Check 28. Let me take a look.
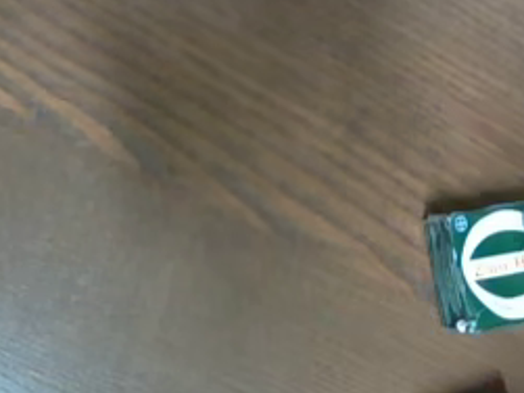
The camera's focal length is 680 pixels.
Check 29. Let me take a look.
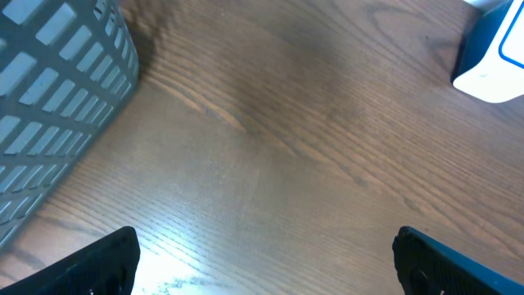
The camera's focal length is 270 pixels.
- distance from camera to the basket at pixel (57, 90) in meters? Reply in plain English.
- The distance from the camera to the basket at pixel (57, 90) is 0.181 meters.
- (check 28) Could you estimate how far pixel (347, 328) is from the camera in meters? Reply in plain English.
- Seen from the camera, pixel (347, 328) lies at a depth of 0.364 meters.
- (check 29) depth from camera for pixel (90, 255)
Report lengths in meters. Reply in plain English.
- From where the picture was taken, pixel (90, 255) is about 0.073 meters away.
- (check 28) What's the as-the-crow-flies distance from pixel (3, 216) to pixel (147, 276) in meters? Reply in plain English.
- The straight-line distance between pixel (3, 216) and pixel (147, 276) is 0.078 meters.
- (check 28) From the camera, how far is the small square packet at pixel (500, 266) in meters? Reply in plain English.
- The range from the camera to the small square packet at pixel (500, 266) is 0.362 meters.
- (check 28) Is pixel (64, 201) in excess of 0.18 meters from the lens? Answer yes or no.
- Yes
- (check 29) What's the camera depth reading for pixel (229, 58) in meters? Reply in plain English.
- The range from the camera to pixel (229, 58) is 0.359 meters.
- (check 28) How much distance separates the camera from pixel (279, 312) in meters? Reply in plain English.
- Pixel (279, 312) lies at roughly 0.355 meters from the camera.
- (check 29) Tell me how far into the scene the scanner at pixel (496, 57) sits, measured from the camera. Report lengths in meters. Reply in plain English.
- The depth of the scanner at pixel (496, 57) is 0.345 meters.
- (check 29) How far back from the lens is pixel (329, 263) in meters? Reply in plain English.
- Seen from the camera, pixel (329, 263) lies at a depth of 0.347 meters.
